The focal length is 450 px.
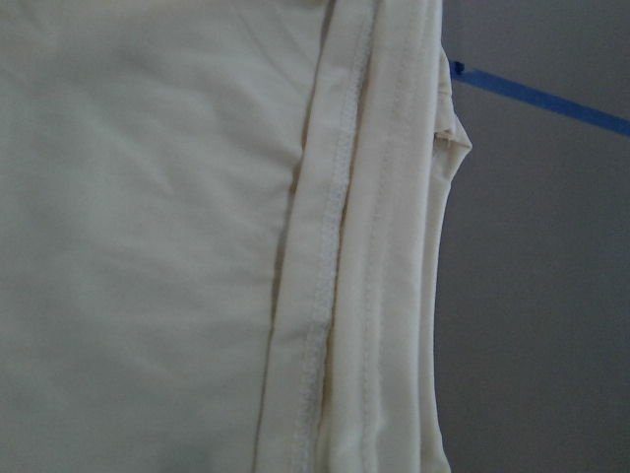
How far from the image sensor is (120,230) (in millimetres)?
148

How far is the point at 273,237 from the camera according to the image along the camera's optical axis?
0.168 meters

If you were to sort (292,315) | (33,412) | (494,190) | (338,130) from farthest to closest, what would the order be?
(494,190)
(338,130)
(292,315)
(33,412)

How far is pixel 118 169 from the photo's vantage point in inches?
5.97

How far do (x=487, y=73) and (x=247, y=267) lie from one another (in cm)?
16.1

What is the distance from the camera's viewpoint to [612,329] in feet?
0.731

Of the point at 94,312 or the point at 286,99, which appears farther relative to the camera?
the point at 286,99

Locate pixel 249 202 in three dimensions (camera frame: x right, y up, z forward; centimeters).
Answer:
(-2.5, 1.2, 16.8)

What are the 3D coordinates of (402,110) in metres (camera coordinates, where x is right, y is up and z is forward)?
(0.037, 0.054, 0.196)

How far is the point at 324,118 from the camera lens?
187mm

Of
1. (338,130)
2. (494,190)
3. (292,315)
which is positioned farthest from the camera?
(494,190)

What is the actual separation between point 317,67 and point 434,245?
0.090 metres

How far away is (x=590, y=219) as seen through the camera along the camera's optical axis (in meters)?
0.233

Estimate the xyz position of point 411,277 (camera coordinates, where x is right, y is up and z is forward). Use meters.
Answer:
(0.038, -0.017, 0.183)

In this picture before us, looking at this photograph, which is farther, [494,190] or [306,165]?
[494,190]

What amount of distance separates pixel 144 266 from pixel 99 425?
49 mm

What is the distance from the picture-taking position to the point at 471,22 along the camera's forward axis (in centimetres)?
23.5

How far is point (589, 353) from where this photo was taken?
0.215 m

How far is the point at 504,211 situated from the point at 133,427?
0.584ft

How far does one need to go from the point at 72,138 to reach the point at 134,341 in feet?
0.226

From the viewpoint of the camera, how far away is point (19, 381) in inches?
4.97

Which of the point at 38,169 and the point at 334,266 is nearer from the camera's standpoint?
the point at 38,169

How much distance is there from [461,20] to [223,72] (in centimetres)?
13.3
